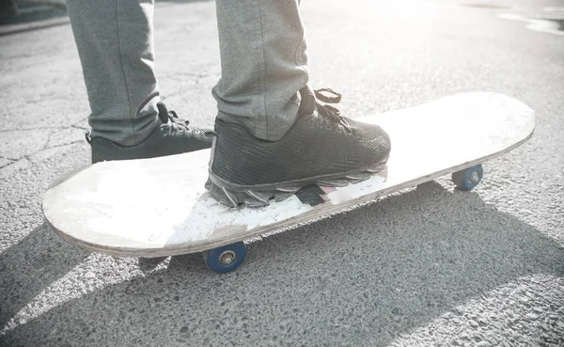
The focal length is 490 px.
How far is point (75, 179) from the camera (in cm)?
74.9
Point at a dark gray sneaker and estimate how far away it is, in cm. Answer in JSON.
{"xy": [294, 155], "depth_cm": 69.0}
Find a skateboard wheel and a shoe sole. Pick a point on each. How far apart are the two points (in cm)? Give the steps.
Skateboard wheel: at (225, 257), depth ≈ 67.0 cm
Shoe sole: at (281, 188), depth ≈ 69.8 cm
Offset in the image plane ≈ 12.0 cm
Depth offset = 69.8 − 67.0 = 2.8 cm
Total distance = √(offset in the image plane² + depth offset²) = √(12.0² + 2.8²) = 12.3 cm
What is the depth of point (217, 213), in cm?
67.7
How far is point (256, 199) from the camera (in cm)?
68.4
